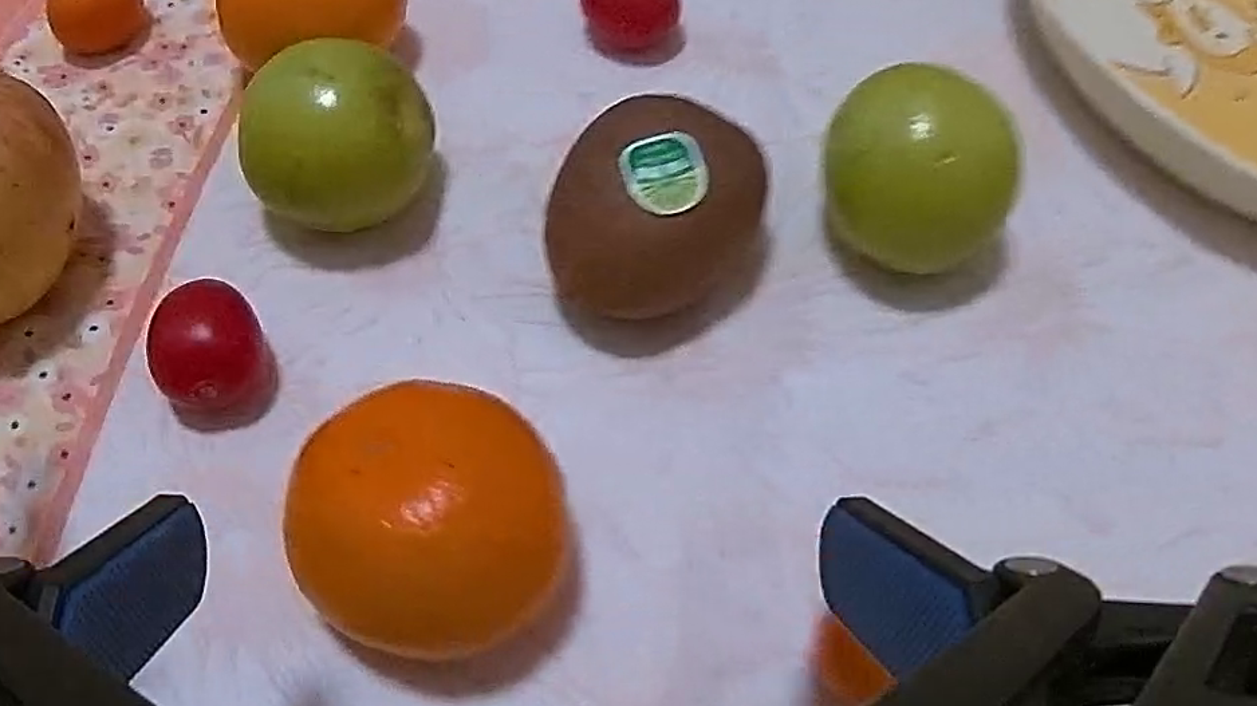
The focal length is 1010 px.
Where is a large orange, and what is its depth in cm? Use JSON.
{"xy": [426, 517], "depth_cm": 18.1}
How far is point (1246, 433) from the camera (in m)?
0.220
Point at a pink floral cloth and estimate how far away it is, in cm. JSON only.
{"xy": [1094, 411], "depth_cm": 22.9}
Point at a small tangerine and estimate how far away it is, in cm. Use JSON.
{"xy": [93, 2], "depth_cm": 31.9}
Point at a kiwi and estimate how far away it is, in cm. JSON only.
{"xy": [654, 201], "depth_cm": 23.1}
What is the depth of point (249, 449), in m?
0.236
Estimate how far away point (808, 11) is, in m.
0.331
